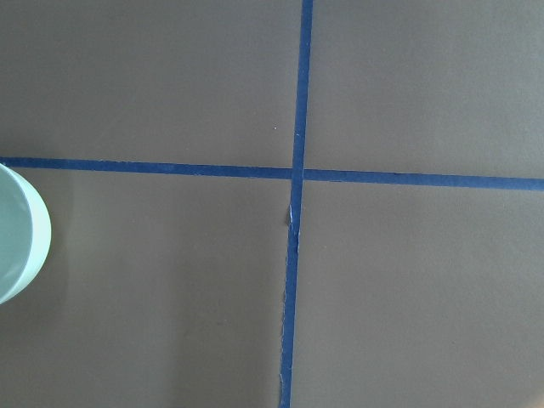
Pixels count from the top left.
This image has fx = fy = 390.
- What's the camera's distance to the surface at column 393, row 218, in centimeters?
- 34.6 cm
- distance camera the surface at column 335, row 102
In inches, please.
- 14.1 in
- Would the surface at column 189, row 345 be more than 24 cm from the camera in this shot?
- yes
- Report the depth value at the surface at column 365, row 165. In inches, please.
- 13.8 in
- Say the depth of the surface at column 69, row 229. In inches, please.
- 14.7 in
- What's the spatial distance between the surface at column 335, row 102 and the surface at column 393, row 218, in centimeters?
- 11.6 cm
